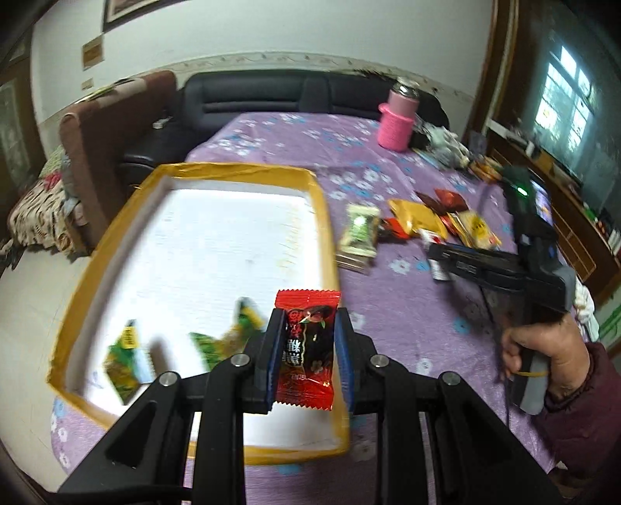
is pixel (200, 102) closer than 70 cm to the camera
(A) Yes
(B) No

B

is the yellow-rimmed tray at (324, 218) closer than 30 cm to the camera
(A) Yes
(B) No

A

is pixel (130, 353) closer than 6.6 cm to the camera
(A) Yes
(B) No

B

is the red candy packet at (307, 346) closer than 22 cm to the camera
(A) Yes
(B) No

A

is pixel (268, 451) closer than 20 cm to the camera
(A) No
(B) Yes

B

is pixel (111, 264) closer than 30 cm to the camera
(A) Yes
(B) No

A

